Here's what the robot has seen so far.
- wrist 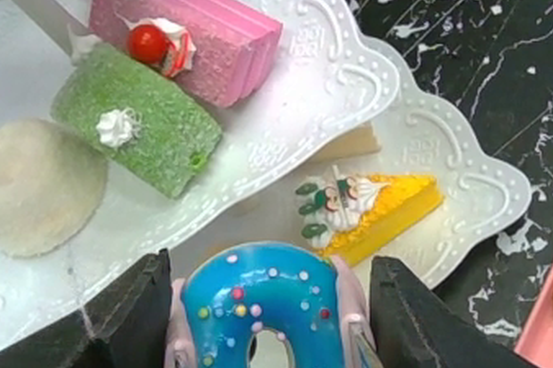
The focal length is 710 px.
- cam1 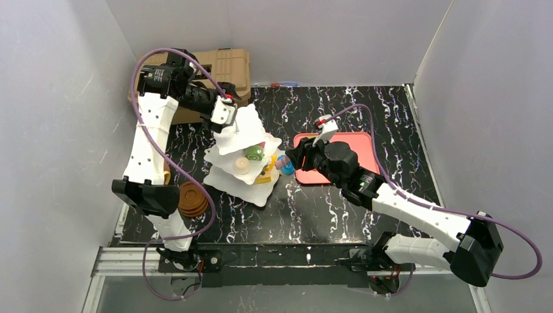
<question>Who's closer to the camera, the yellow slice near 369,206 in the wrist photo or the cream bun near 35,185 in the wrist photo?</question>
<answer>The cream bun.</answer>
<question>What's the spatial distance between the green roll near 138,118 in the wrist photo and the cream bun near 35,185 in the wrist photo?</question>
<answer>0.057 meters.</answer>
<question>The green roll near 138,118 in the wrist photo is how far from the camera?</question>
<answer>0.244 meters.</answer>
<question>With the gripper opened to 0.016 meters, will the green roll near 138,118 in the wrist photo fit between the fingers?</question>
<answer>No.</answer>
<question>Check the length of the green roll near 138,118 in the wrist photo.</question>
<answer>0.059 meters.</answer>
